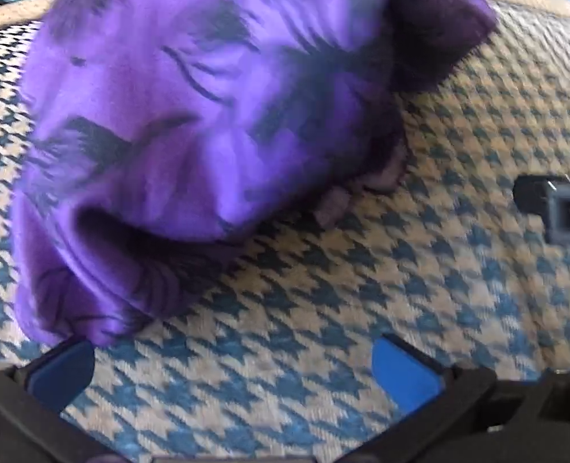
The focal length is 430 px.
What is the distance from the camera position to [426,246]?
0.734 ft

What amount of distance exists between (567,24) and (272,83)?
1.679 ft

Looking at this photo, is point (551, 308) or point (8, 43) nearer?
point (551, 308)

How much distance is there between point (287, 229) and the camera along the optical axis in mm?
223

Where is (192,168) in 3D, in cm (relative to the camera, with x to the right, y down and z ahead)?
(-2.9, -2.0, 13.4)

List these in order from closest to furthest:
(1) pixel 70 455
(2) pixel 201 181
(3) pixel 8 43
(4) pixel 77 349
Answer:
1. (1) pixel 70 455
2. (4) pixel 77 349
3. (2) pixel 201 181
4. (3) pixel 8 43

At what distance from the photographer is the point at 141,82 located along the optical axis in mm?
127

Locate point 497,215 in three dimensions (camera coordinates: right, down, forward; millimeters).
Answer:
(131, -10, 241)

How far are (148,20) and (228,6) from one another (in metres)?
0.029

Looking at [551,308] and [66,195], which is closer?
[66,195]

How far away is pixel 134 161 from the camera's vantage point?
0.127m

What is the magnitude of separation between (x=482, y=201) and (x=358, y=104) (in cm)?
16.2

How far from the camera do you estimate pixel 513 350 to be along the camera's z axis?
0.623 feet

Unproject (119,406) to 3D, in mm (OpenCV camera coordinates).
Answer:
(-69, 75, 163)

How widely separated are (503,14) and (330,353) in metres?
0.427

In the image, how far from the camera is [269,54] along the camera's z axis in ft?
0.370

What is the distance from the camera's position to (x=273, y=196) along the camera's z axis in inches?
5.56

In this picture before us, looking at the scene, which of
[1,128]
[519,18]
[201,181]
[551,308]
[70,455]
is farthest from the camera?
[519,18]

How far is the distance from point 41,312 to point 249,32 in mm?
122

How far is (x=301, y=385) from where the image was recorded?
17.6cm

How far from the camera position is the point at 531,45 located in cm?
36.6

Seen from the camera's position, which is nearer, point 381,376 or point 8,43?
point 381,376

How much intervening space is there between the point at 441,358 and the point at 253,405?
0.296 ft
